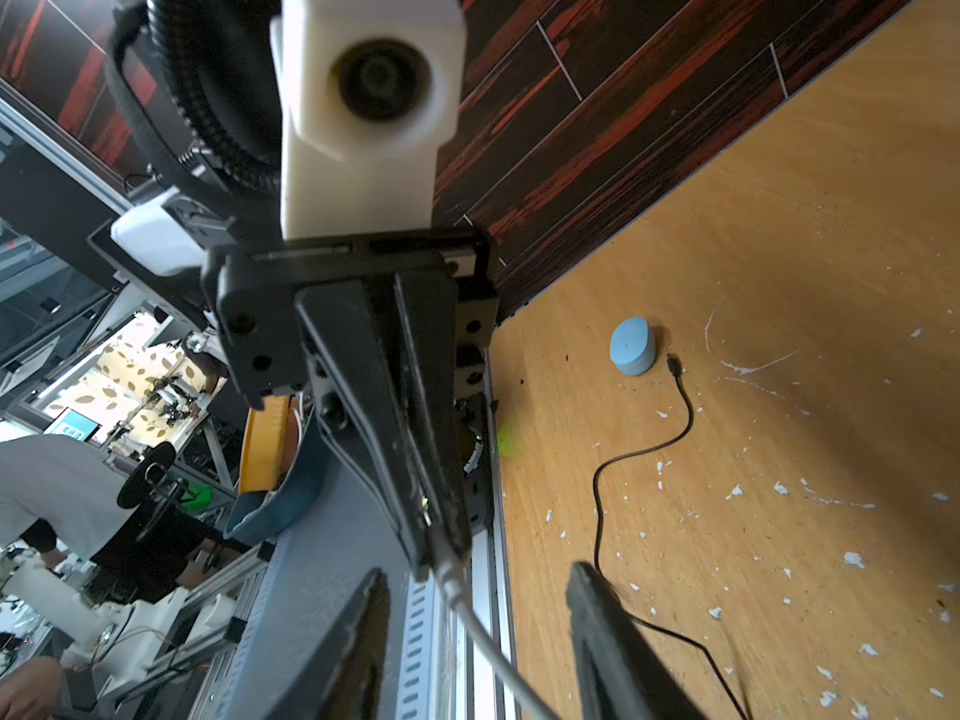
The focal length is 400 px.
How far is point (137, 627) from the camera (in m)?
0.72
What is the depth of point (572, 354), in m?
0.50
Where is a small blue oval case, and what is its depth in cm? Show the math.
Position in the image: (635, 343)
Opposite edges: (633, 318), (633, 375)
Span in pixels = 375 - 318 = 57 px
Actual span ~ 5.8 cm
Depth = focal length * actual span / span in pixels = 400 * 5.8 / 57 = 40.7 cm
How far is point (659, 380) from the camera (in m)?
0.39
